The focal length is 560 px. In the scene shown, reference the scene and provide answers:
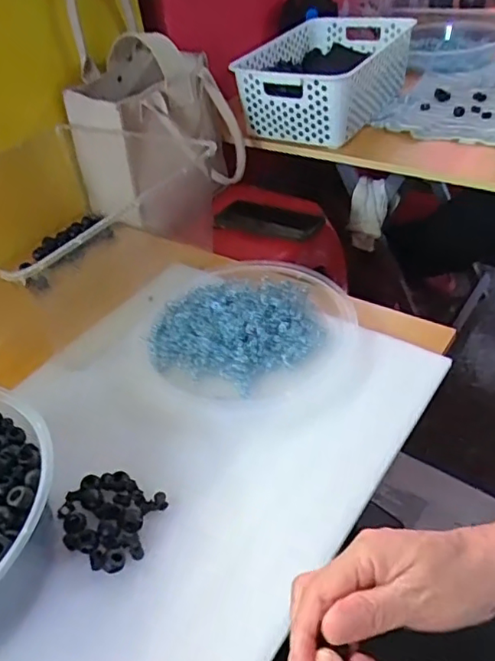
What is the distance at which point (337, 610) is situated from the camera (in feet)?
0.967

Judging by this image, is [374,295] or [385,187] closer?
[385,187]

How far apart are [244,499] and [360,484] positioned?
0.341ft

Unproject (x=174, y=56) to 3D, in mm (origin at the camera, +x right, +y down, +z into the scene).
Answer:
(-102, -386, 794)

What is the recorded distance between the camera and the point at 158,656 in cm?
40.2

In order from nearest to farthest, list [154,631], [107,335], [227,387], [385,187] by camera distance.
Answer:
1. [154,631]
2. [227,387]
3. [107,335]
4. [385,187]

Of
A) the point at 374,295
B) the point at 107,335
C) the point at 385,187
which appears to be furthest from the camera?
the point at 374,295

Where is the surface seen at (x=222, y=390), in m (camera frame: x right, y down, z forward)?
(-0.025, 0.060, 0.564)

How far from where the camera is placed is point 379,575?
309 millimetres

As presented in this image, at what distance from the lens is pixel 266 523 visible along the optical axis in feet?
1.547

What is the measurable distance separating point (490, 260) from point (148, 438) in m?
0.710

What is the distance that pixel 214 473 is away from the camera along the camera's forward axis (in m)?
0.501

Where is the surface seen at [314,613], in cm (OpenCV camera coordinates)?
(3.7, 15.4, 30.4)

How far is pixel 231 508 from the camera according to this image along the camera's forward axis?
481mm

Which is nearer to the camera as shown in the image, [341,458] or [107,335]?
[341,458]

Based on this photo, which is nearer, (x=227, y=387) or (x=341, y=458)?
(x=341, y=458)

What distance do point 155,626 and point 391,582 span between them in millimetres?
201

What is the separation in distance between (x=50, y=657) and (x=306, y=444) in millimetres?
265

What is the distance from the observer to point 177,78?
0.801m

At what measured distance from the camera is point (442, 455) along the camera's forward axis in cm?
101.2

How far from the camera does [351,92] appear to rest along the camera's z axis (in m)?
0.788

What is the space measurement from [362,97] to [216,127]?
226 mm

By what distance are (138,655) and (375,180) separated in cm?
79.8
